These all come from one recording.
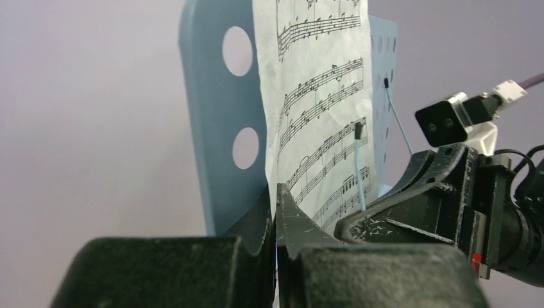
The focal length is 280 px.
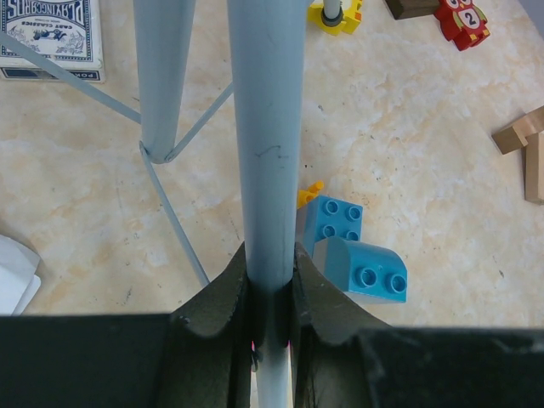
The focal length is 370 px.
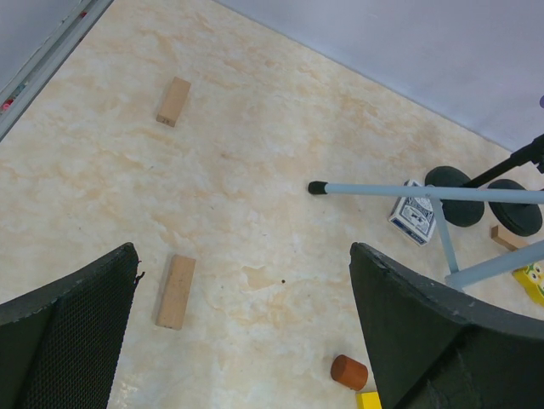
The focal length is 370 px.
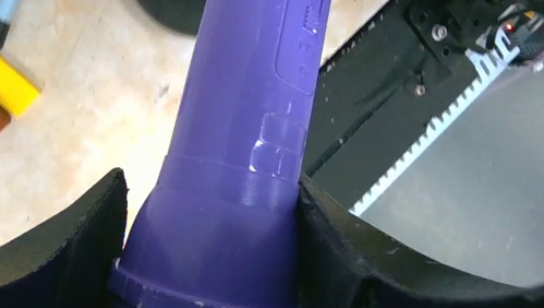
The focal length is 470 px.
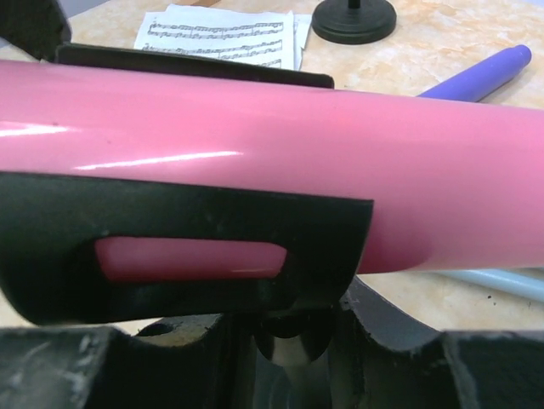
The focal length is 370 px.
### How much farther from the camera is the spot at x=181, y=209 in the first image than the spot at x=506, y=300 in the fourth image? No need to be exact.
52 cm

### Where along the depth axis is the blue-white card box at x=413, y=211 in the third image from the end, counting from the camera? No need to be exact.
Approx. 57 cm

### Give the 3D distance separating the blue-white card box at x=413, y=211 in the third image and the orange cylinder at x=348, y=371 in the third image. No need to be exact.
Approx. 27 cm

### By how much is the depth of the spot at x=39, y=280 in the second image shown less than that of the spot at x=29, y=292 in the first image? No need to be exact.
23 cm

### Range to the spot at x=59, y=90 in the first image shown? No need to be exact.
Approx. 41 cm

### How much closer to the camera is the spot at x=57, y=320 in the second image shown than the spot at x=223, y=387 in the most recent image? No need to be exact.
4 cm

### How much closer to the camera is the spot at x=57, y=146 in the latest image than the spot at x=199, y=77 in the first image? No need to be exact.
3 cm

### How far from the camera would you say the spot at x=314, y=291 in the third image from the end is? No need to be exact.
Approx. 46 cm

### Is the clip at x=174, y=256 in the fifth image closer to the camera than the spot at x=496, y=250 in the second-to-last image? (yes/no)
Yes

